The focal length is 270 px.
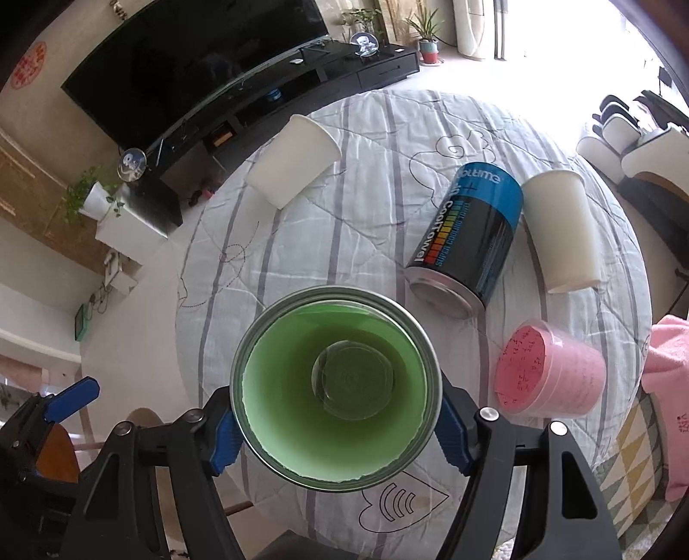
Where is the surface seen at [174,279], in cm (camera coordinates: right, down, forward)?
(-94.8, -9.3, 131.6)

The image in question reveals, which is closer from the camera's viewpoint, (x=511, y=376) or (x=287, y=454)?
(x=287, y=454)

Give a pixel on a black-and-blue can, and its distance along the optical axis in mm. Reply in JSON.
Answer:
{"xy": [467, 242], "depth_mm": 154}

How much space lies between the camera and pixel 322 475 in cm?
8.0

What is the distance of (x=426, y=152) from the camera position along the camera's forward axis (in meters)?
0.255

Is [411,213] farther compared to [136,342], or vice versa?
[136,342]

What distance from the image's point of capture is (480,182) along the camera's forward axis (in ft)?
0.536

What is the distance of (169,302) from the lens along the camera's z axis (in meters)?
1.273

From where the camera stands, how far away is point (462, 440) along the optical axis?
6.8 centimetres

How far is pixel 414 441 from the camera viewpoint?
79mm

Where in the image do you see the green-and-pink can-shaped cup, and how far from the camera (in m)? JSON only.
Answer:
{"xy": [336, 388], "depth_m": 0.137}

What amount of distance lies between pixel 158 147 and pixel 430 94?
1602 millimetres

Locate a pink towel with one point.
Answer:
(668, 388)

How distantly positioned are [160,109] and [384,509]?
6.004 feet

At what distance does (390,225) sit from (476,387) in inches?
6.28

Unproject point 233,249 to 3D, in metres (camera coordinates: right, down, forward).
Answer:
(-0.119, -0.051, 0.279)

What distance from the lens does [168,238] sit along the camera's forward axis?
1.469 m

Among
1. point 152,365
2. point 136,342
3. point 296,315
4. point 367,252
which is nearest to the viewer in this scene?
point 296,315

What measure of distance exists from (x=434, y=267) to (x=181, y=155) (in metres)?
1.560

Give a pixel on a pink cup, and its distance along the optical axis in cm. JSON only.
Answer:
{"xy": [547, 374], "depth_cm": 11.3}

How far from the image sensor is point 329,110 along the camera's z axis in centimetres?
32.7
